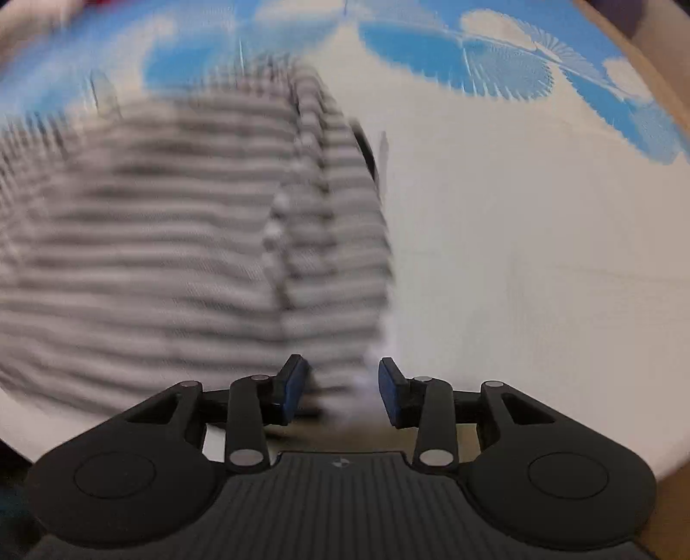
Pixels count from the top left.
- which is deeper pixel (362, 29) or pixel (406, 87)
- Pixel (362, 29).
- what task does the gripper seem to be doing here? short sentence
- It seems to be handling a striped garment or cloth on a table, maybe to fold or move it.
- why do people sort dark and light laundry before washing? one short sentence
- It keeps dye from dark clothes from staining the lighter ones.
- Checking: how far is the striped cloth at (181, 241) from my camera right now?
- 16.7 cm.
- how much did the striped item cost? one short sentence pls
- I can't tell its price from a photo.
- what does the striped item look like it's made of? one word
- Fabric
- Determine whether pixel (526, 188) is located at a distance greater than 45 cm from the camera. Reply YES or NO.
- NO.
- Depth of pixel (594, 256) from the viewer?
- 21.7 cm.
